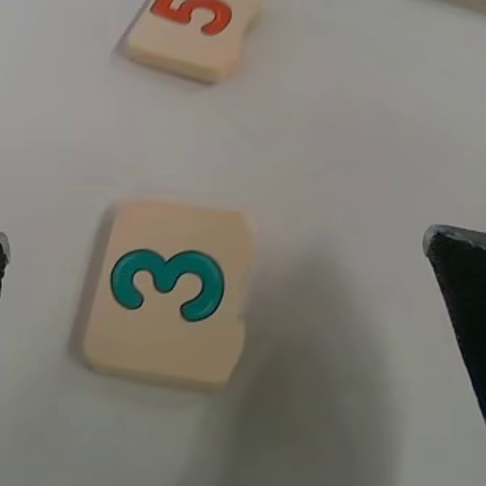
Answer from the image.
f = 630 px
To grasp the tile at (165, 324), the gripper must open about 28 millimeters.
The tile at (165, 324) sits 112 millimeters from the camera.
